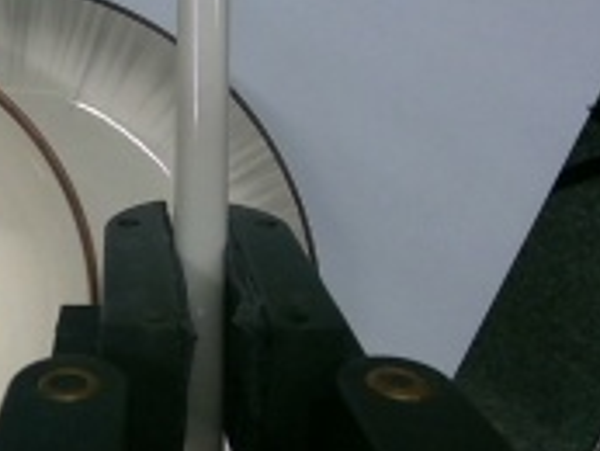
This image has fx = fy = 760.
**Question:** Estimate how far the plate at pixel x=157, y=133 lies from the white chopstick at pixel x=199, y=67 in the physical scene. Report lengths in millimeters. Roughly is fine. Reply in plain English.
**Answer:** Somewhere around 125 millimeters.

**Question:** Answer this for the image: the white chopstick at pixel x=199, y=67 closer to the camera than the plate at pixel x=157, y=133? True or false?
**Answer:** True

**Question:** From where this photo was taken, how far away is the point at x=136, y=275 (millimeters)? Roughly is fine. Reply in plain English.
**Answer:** About 87 millimeters.

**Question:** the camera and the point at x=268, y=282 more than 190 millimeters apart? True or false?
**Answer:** False

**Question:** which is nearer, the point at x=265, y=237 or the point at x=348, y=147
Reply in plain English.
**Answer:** Closer: the point at x=265, y=237

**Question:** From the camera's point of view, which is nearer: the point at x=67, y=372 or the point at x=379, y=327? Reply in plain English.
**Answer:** The point at x=67, y=372, it seems.

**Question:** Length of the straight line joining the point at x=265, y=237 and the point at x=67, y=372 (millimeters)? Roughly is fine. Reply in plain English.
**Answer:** 35 millimeters or so.

